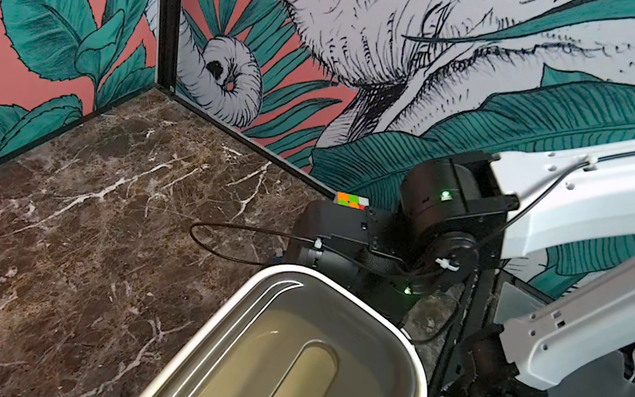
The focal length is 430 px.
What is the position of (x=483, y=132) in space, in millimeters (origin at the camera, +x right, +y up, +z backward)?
(253, 92, -704)

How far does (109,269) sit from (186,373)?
1.416ft

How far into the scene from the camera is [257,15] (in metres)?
0.80

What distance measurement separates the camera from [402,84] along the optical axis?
73.0 cm

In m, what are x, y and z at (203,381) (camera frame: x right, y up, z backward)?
(-0.057, -0.084, -0.198)

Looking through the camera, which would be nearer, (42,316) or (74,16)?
(42,316)

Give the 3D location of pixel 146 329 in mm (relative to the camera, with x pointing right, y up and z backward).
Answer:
(-222, -158, -521)

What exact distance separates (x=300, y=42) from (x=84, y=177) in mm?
423

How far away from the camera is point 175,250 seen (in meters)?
0.62

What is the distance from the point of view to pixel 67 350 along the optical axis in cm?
47.1

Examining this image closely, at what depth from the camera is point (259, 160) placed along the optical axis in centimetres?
82.7

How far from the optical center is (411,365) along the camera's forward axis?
23.6cm

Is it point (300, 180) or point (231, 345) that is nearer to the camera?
point (231, 345)

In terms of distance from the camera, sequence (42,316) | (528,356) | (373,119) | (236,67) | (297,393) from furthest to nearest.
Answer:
(236,67) > (373,119) > (42,316) > (528,356) > (297,393)

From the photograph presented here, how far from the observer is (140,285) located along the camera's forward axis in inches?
22.13

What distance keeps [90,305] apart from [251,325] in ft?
1.29

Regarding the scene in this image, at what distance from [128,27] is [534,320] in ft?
2.57

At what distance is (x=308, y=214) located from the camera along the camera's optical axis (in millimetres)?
339

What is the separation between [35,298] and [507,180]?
1.767 ft

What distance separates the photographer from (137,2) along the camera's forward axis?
0.79 m

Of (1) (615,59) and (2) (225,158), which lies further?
(2) (225,158)

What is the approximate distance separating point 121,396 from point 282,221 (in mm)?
364

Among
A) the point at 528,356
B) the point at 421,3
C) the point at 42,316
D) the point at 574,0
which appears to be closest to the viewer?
the point at 528,356
